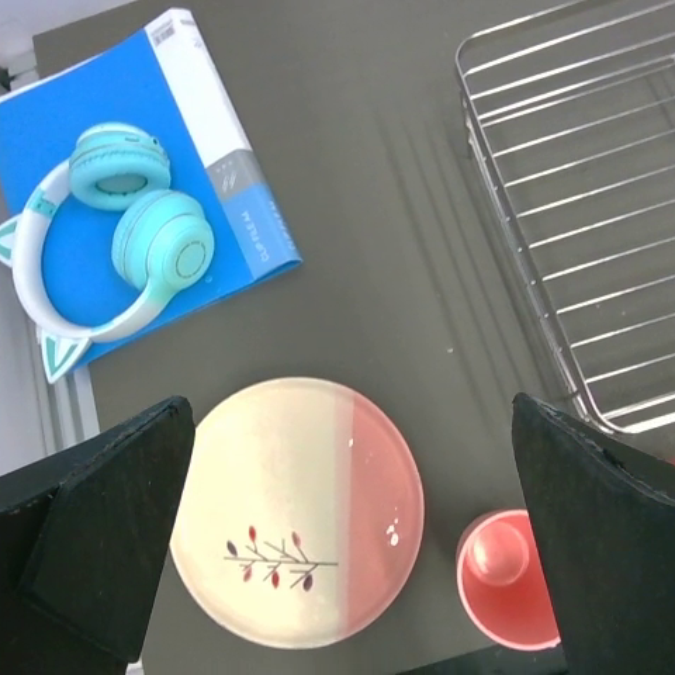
> If a spotlight crossed the photo starting at the left edge, would it light the cup seen at <502, 589> before or after lighting the centre?
after
> Which half of the photo should I crop off to remove the cup seen at <502, 589>, right or left?
right
